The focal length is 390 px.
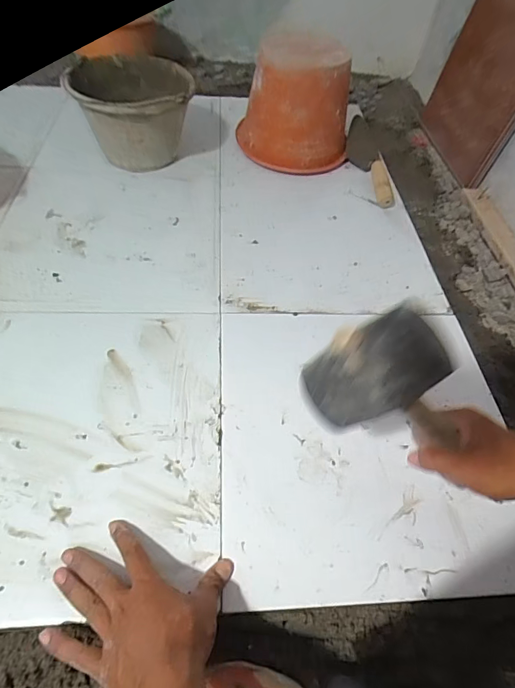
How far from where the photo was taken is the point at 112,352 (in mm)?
576

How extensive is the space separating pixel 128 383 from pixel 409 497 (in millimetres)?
399

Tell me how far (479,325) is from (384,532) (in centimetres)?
47.1

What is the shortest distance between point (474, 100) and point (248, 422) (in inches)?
42.67

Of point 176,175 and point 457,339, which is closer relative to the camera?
point 457,339

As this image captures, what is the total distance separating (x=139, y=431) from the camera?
1.655 feet

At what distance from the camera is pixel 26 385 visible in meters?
0.534

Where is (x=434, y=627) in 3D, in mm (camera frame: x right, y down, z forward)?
(193, 308, 423)

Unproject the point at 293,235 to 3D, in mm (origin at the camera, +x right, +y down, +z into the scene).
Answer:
(72, -218, 780)

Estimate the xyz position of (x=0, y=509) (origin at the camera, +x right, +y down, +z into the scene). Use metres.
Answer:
(-0.291, 0.187, 0.440)

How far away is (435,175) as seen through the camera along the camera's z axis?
1.085 metres

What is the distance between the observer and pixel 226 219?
31.15 inches

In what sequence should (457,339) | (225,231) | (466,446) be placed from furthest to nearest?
(225,231) > (457,339) > (466,446)

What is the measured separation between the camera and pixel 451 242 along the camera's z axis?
0.901 metres

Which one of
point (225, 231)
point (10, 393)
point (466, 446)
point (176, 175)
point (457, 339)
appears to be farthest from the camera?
point (176, 175)

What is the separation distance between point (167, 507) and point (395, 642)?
28.2 centimetres

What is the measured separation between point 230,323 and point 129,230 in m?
0.288

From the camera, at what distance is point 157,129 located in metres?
0.805

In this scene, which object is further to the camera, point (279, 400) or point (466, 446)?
point (279, 400)

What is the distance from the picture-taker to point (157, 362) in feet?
1.874

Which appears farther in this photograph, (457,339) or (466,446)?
(457,339)

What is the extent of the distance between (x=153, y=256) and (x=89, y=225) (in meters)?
0.151

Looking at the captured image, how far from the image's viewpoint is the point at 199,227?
29.90 inches
